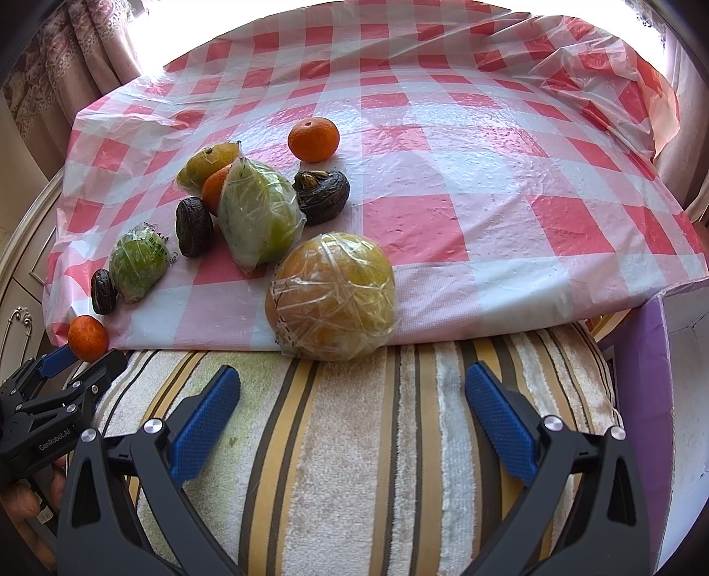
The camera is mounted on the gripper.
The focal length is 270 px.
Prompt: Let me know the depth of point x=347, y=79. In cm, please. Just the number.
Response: 34.6

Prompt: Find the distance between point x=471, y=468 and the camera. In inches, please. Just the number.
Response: 2.8

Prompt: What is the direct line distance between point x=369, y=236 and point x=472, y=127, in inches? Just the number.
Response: 6.8

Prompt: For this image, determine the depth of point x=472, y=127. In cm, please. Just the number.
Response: 20.9

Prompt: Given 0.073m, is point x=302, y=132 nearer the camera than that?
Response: no

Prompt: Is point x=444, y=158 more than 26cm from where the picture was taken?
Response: no

